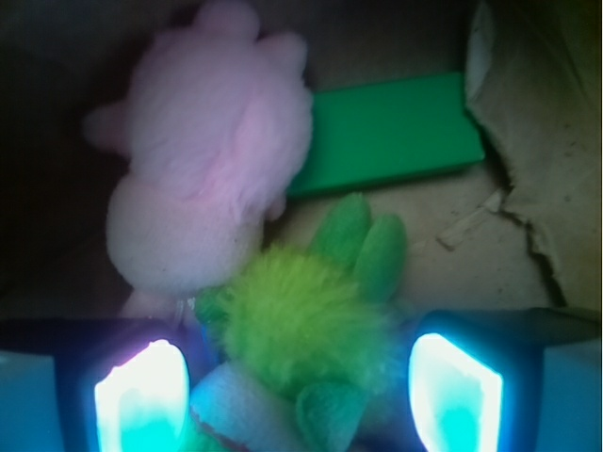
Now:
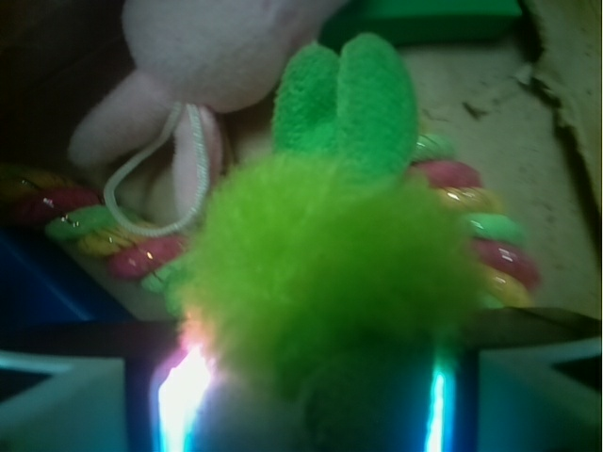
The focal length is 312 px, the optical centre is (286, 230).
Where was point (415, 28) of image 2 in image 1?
[382, 185]
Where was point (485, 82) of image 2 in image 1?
[456, 212]
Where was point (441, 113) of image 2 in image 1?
[415, 249]
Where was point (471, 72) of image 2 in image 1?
[442, 205]
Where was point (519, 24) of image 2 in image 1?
[488, 152]
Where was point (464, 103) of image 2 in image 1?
[437, 238]
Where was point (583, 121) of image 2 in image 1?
[557, 238]
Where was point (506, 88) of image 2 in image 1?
[477, 215]
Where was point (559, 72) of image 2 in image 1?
[531, 195]
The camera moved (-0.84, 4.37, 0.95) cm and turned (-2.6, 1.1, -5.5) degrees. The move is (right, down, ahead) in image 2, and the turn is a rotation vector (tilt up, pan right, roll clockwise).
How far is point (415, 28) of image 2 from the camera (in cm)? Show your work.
In image 1: (382, 185)
Lens distortion: too large to triangulate
Estimated depth ≈ 8.7 cm
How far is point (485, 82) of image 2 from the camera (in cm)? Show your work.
In image 1: (456, 212)
Lens distortion: too large to triangulate
Estimated depth ≈ 9.8 cm
